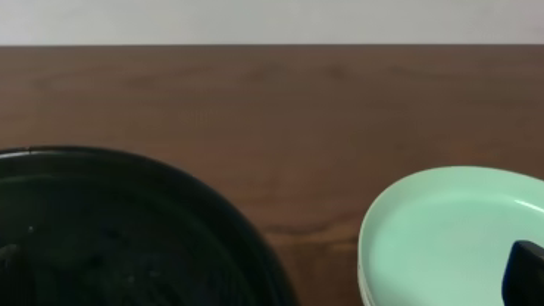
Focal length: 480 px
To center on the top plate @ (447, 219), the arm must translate right.
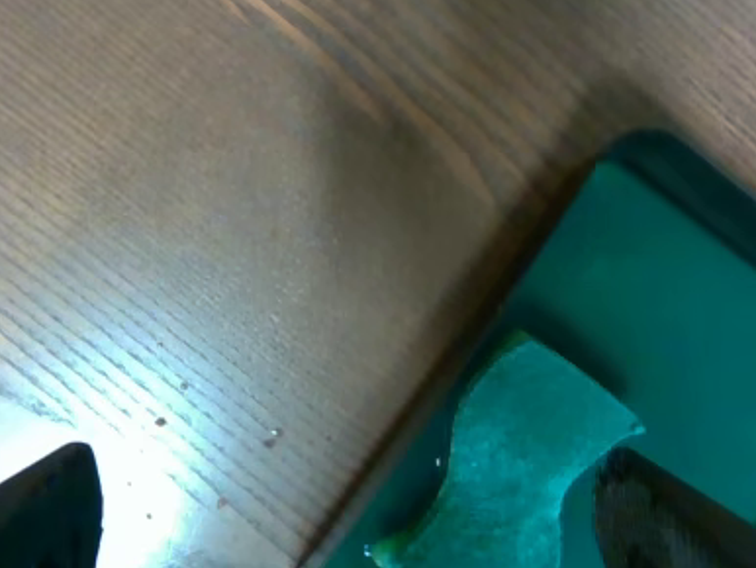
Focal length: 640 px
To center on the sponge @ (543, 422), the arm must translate right.
